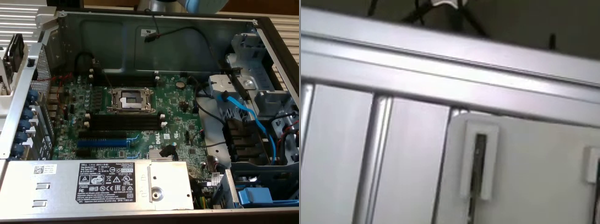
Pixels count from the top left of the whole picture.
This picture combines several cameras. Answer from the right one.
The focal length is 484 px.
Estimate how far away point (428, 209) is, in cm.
24.9
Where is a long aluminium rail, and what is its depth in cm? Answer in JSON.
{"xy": [485, 63], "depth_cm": 25.3}
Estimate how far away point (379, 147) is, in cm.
24.9
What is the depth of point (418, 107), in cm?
25.0
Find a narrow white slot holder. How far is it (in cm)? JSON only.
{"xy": [477, 163], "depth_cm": 22.2}
